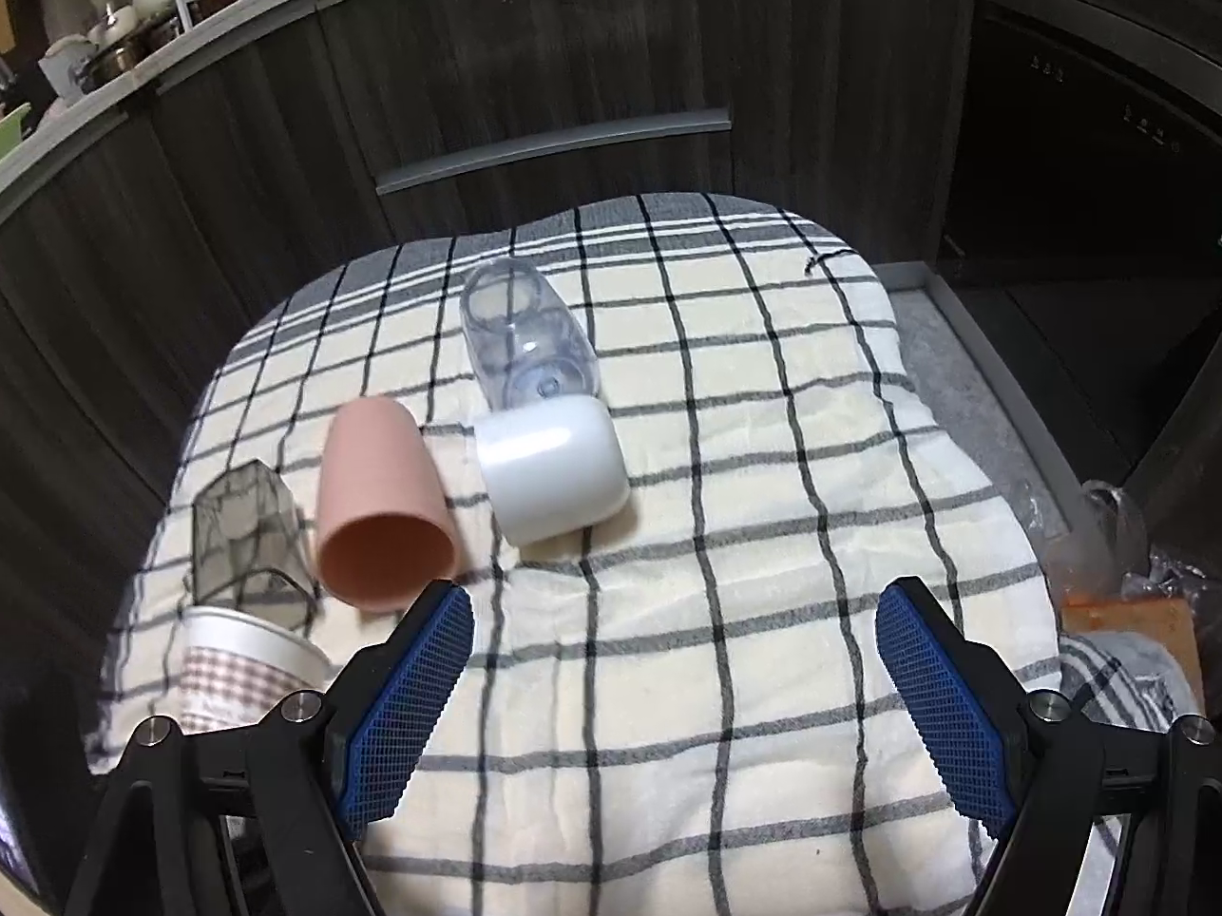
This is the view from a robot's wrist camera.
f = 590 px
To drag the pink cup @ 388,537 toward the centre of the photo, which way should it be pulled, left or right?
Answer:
right
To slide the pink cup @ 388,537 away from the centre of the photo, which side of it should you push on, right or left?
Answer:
right
